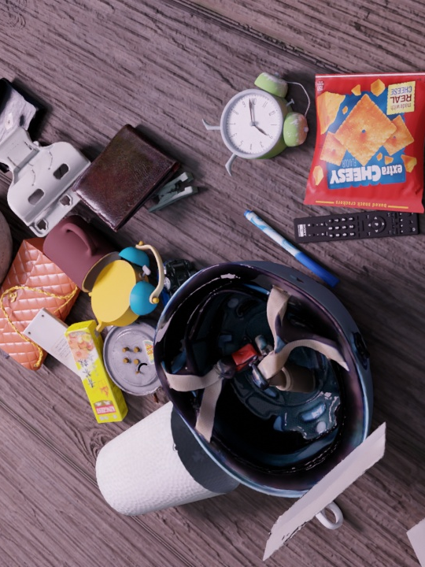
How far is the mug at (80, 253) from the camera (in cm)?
98.4
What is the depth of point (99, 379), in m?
0.999
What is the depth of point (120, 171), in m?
0.930
